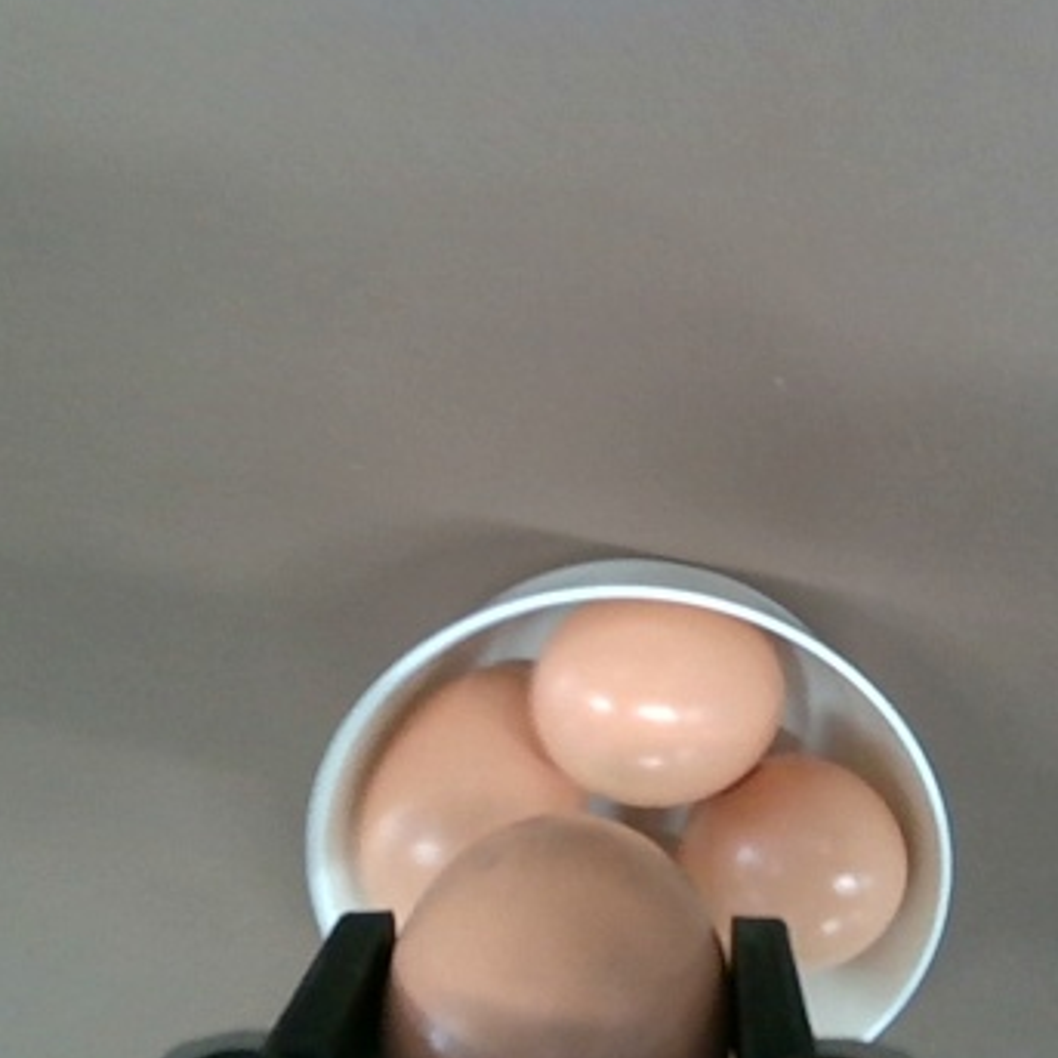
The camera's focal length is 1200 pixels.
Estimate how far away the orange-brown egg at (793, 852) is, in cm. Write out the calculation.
Real span ≈ 3.7 cm
Opposite edges: (746, 781), (859, 951)
Span in the image = sqrt((859 - 746)^2 + (951 - 781)^2) = 204 px
Distance from the camera = focal length * real span / span in the image = 1200 * 3.7 / 204 = 21.8 cm
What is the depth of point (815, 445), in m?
0.241
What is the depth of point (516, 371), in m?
0.238
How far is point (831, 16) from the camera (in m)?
0.214
